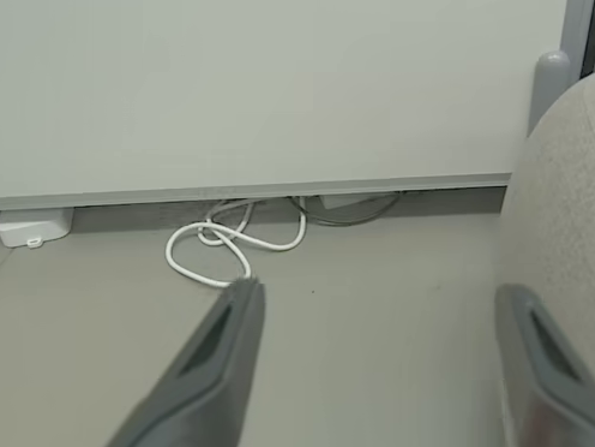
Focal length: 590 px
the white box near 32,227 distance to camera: 89.0 centimeters.
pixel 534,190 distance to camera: 36.6 centimeters.
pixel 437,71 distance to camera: 67.9 centimeters.
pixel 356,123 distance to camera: 73.1 centimeters.
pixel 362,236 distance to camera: 81.5 centimeters.
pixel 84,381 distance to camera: 67.4 centimeters.
